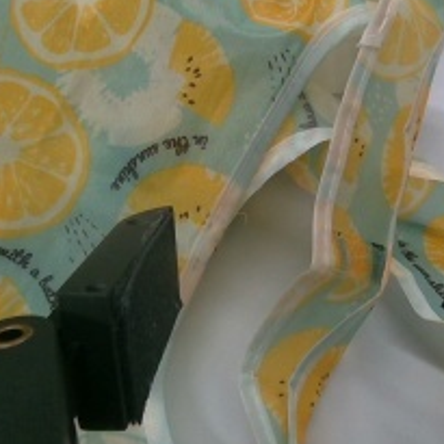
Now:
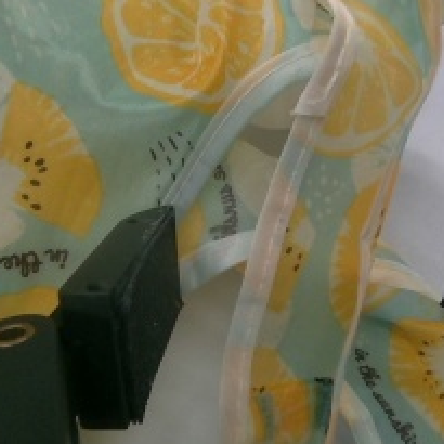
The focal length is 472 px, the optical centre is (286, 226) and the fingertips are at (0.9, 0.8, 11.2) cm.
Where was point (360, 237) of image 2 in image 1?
[401, 141]
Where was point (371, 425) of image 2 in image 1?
[412, 279]
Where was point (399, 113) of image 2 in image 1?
[428, 54]
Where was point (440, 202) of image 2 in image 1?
out of view
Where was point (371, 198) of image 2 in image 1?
[408, 114]
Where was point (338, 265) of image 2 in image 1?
[387, 161]
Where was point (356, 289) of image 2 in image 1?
[400, 180]
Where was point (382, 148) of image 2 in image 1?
[416, 78]
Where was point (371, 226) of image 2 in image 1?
[408, 135]
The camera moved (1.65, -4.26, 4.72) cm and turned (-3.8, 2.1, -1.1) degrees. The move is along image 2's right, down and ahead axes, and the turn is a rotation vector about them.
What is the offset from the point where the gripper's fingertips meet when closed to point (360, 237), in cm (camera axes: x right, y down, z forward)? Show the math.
Same point in image 1: (401, 141)
Lens distortion: small
With the camera's turn undone = (401, 141) rotated by (3.8, -2.1, 1.1) degrees = (386, 111)
Parallax in y = 111 - 237 = -126 px
Pixels from centre = 111 - 226 = -115 px
Depth = (focal length * move down - pixels from centre * move ahead) / parallax = (472 * (-4.26) - (-115) * 4.72) / (-126) = (-2010.72 - (-542.8)) / (-126) = -1467.92 / (-126) = 11.7 cm
Right of the camera = (x - centre x) * depth / focal length = (360 - 286) * 11.7 / 472 = 1.8 cm
Down from the camera = (y - centre y) * depth / focal length = (237 - 226) * 11.7 / 472 = 0.3 cm
From the fingertips = (right, down, depth) - fingertips = (1.8, 0.3, 11.7) - (0.9, 0.8, 11.2) = (0.9, -0.5, 0.5) cm
Is that point where the fingertips would close? maybe
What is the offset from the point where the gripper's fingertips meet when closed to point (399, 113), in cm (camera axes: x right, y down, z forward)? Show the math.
Same point in image 1: (428, 54)
Lens distortion: small
With the camera's turn undone = (428, 54) rotated by (3.8, -2.1, 1.1) degrees = (416, 22)
Parallax in y = 22 - 113 = -91 px
Pixels from centre = 22 - 226 = -204 px
Depth = (focal length * move down - pixels from centre * move ahead) / parallax = (472 * (-4.26) - (-204) * 4.72) / (-91) = (-2010.72 - (-962.88)) / (-91) = -1047.84 / (-91) = 11.5 cm
Right of the camera = (x - centre x) * depth / focal length = (399 - 286) * 11.5 / 472 = 2.8 cm
Down from the camera = (y - centre y) * depth / focal length = (113 - 226) * 11.5 / 472 = -2.8 cm
From the fingertips = (right, down, depth) - fingertips = (2.8, -2.8, 11.5) - (0.9, 0.8, 11.2) = (1.9, -3.6, 0.3) cm
Is that point where the fingertips would close? no
